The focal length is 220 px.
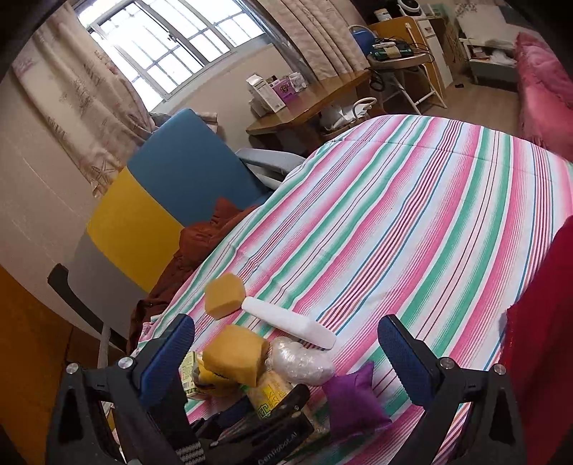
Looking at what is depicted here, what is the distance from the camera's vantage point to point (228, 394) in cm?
23.4

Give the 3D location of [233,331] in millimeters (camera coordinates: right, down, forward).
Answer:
(-57, 88, 227)

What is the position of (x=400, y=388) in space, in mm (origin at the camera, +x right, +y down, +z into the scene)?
(100, 120, 146)

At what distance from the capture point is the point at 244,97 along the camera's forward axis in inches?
39.95

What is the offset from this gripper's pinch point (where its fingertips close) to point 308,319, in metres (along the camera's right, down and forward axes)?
(0.019, 0.023, 0.057)

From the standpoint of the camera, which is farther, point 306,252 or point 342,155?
point 342,155

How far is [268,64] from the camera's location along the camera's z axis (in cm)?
96.6

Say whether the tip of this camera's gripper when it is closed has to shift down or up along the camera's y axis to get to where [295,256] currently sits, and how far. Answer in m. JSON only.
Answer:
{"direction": "up", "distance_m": 0.029}

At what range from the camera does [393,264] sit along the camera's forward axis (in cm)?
22.5

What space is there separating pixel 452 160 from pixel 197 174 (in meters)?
0.876

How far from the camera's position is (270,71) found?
3.264 ft

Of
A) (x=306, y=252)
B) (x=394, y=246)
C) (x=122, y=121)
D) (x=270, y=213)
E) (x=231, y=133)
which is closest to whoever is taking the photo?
(x=394, y=246)

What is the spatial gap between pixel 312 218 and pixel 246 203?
2.121 ft

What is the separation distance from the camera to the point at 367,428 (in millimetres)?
123

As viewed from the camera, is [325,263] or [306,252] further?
[306,252]

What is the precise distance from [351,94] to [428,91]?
3.229 ft

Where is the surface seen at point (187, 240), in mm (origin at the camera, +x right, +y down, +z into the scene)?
(-230, -24, 482)

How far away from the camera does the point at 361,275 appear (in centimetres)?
24.3

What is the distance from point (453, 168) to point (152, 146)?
3.344 feet

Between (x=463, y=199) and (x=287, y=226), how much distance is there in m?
0.278

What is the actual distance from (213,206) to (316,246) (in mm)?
701

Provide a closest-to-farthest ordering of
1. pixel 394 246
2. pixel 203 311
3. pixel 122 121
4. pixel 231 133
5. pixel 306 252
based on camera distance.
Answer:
pixel 394 246, pixel 306 252, pixel 203 311, pixel 122 121, pixel 231 133

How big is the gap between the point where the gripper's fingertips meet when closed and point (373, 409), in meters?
0.110

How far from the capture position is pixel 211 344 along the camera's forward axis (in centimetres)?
21.0

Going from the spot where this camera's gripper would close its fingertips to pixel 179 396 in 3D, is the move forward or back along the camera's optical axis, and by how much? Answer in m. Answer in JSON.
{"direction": "back", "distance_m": 0.031}

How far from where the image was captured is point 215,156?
2.750 feet
